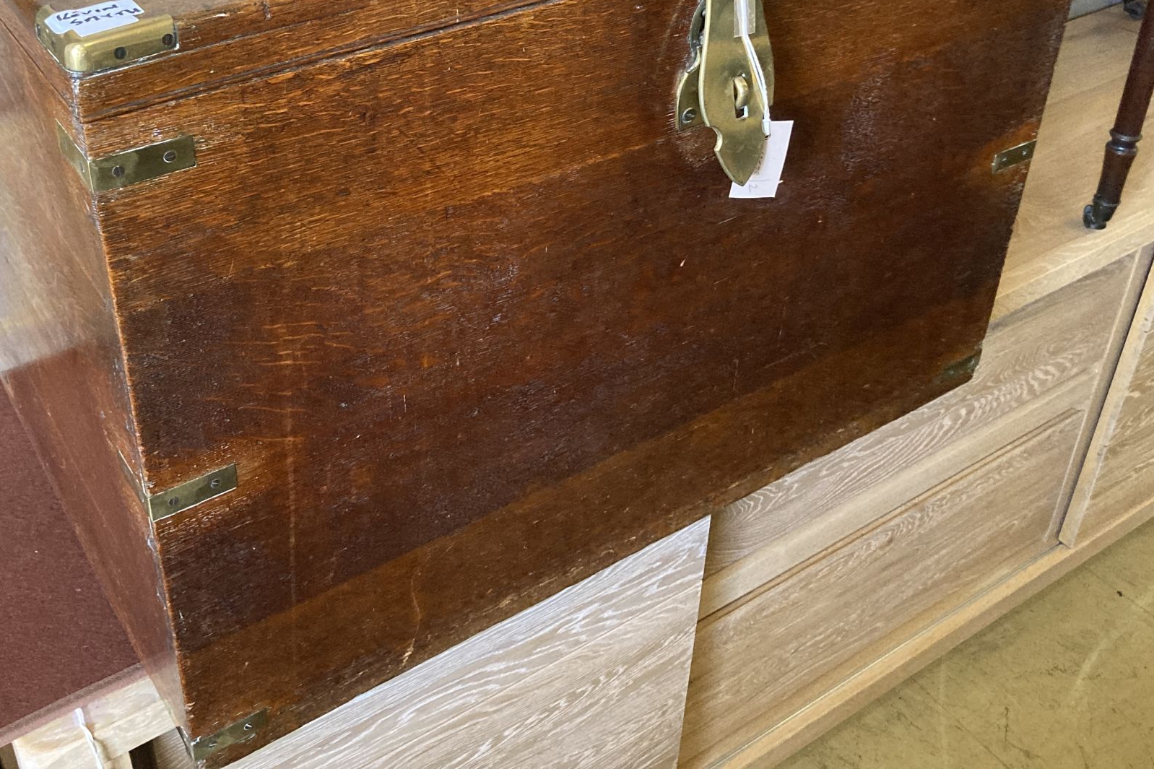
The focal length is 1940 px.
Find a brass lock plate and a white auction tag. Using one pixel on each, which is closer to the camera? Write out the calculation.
Brass lock plate: pixel (724, 3), depth ≈ 131.8 cm
White auction tag: pixel (94, 16), depth ≈ 113.1 cm
Depths: 113.1 < 131.8
Answer: white auction tag
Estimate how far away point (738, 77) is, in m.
1.345
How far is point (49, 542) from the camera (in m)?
1.538
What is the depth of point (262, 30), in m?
1.158
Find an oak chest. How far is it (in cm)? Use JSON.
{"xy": [471, 146], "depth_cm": 127.2}
